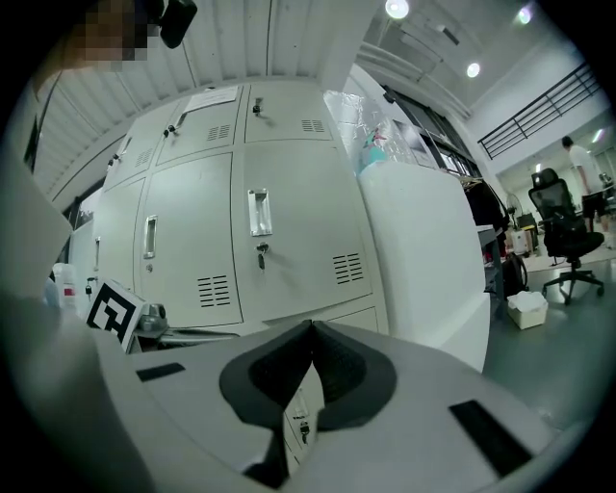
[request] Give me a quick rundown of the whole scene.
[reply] A gripper points at a bank of light metal cabinets with handles, locks and vent slots. To the right there's a white surface and an open office-like area with a person in the background. A black and white fiducial marker is visible at the left.
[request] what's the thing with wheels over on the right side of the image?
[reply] It's a black office chair on a wheeled base.
[request] depth of the locker doors at (250,241)
[reply] 0.296m.
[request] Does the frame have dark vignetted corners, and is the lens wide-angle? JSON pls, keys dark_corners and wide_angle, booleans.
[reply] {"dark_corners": true, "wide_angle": true}
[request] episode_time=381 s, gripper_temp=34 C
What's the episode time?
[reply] The episode time is 381 s.
